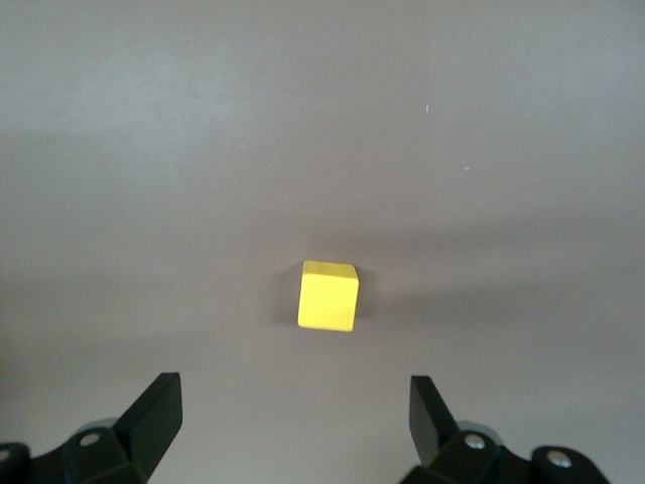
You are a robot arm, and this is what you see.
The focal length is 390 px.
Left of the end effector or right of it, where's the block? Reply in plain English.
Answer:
From the hand's current position, the block is to the right.
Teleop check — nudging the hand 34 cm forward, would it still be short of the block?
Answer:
no
